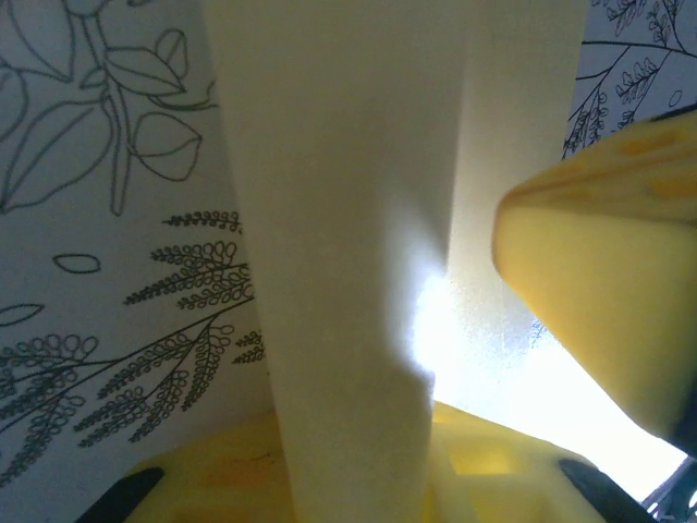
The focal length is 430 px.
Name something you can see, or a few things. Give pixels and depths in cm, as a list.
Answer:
- paper (349,218): 7.6 cm

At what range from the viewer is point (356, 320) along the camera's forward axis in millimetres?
82

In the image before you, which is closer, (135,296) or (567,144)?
(135,296)

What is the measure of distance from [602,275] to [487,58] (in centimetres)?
5.0

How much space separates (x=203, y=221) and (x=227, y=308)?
16 millimetres

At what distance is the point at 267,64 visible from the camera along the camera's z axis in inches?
2.41

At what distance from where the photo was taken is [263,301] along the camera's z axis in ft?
0.249

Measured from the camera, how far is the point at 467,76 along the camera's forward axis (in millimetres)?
83

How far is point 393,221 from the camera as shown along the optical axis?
8.3 centimetres

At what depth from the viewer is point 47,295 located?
0.059 metres

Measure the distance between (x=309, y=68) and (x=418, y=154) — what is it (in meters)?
0.027

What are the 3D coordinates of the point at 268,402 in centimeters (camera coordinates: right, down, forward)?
(-1.7, 2.8, 8.5)

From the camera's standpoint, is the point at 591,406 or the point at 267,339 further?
the point at 591,406

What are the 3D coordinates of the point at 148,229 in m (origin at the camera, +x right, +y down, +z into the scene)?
(-0.030, -0.005, 0.063)

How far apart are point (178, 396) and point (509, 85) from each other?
9.0cm

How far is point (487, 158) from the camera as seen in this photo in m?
0.093

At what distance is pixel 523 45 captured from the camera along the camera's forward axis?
0.088 meters

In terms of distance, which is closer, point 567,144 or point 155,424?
point 155,424
